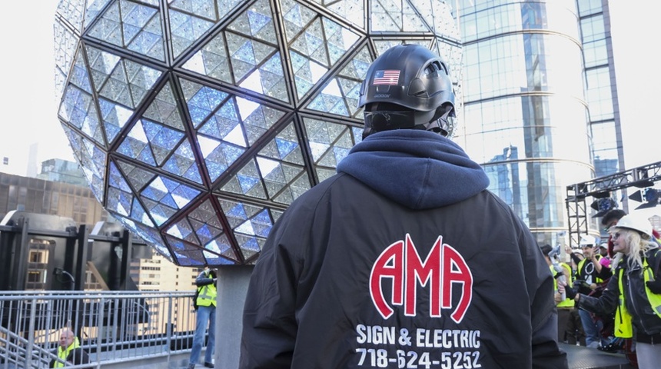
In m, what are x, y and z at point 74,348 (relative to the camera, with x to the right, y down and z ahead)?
(-3.35, 2.15, 7.03)

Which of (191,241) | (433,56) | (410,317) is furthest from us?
(191,241)

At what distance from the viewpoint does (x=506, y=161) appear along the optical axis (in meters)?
35.3

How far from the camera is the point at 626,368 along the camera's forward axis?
5.18m

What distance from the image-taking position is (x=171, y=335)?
9016 millimetres

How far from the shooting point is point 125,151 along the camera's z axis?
345cm

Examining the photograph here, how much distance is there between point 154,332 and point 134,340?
1.14 feet

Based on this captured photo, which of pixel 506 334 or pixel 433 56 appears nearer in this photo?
pixel 506 334

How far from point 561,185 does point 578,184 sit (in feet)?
43.6

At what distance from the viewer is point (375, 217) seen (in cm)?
130

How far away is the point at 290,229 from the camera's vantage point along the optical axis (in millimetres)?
1307

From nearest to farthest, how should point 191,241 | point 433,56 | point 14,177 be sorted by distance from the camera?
point 433,56 < point 191,241 < point 14,177

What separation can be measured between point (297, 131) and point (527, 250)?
2.04 meters

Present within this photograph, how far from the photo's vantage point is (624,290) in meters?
4.79

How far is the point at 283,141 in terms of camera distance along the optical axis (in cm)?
329

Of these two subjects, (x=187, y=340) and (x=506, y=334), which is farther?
(x=187, y=340)

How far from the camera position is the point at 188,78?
313cm

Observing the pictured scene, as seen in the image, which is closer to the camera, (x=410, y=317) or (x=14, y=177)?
(x=410, y=317)

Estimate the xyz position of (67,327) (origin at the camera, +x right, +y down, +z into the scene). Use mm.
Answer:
(-3705, 2017, 7555)

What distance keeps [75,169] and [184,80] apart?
68.0 feet

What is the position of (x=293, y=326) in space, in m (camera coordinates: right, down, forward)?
(-0.09, 0.34, 1.28)

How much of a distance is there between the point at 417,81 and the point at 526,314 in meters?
0.70

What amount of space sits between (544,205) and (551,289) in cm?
3498
